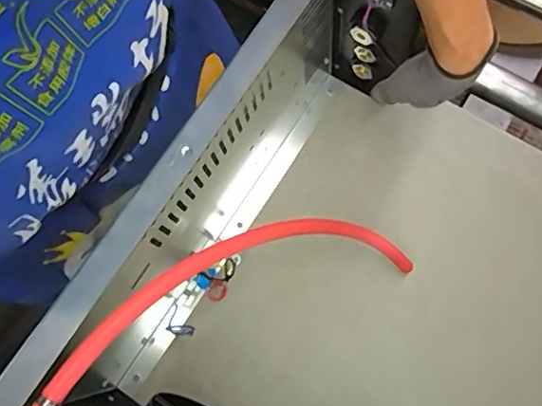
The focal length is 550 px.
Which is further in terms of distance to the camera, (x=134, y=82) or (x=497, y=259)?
(x=497, y=259)

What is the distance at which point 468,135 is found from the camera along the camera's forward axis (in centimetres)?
68.6

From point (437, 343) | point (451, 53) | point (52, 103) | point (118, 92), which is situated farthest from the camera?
point (437, 343)

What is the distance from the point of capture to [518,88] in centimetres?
71.2

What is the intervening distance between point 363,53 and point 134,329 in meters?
0.415

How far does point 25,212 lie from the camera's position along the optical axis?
0.319 meters

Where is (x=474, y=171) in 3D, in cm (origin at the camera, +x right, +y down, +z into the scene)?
(25.9, -4.1, 68.4)

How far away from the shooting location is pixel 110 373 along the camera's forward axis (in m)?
0.649

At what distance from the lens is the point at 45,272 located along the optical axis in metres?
0.474

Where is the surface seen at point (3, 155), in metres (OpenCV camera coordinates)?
(-0.133, -0.024, 0.278)

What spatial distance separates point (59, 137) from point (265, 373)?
1.421 ft

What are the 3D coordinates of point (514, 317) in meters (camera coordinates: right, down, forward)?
(0.291, 0.136, 0.647)

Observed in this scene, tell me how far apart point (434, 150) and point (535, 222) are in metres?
0.151

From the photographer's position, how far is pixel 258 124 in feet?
1.845

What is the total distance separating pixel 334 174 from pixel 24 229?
44.4cm

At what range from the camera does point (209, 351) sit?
2.175 ft

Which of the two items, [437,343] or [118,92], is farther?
[437,343]

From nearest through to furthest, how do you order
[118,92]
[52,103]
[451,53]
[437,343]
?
[52,103], [118,92], [451,53], [437,343]

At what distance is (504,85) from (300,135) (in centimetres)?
28.5

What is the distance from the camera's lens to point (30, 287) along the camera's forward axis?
19.33 inches

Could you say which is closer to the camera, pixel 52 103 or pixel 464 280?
pixel 52 103

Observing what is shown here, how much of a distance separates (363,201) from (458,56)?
0.937ft

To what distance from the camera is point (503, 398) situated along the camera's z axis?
2.037 ft
